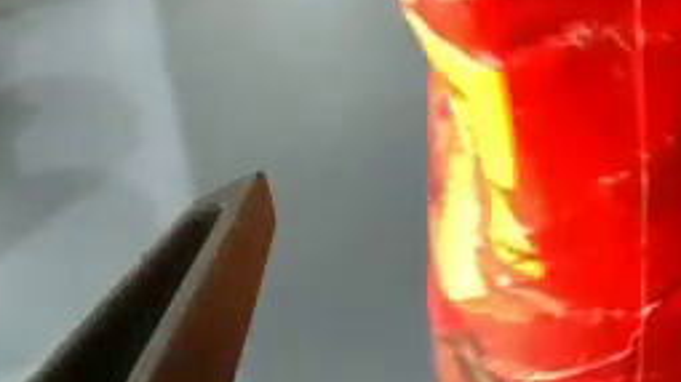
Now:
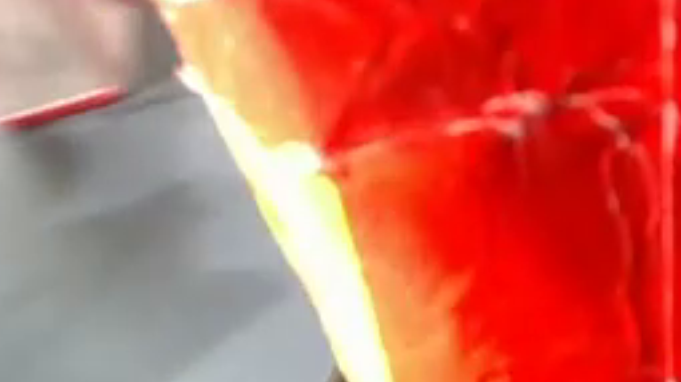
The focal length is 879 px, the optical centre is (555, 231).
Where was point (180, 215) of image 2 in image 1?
[8, 115]
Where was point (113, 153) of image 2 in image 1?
out of view
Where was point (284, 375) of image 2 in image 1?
[102, 257]
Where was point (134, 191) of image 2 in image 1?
out of view
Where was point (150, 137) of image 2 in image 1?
out of view
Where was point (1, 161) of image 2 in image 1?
out of view
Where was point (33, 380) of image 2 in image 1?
out of view
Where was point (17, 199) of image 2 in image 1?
out of view
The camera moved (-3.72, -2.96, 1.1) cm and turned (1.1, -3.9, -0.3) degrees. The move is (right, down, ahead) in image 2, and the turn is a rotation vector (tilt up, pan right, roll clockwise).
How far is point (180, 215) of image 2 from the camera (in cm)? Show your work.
Same point in image 1: (8, 115)
Lens distortion: small
Corrected for the turn = (8, 115) rotated by (-1.1, 3.9, 0.3) degrees = (89, 134)
Disparity in x = 89 − 180 = -91 px
Pixels from centre = 89 − 555 = -466 px
Depth = (focal length × move right − pixels from centre × move ahead) / disparity = (879 × (-3.72) − (-466) × 1.1) / (-91) = (-3269.88 − (-512.6)) / (-91) = -2757.28 / (-91) = 30.3 cm
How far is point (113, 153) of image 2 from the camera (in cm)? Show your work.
Same point in image 1: out of view, so can't triangulate
Depth ≈ 32.9 cm
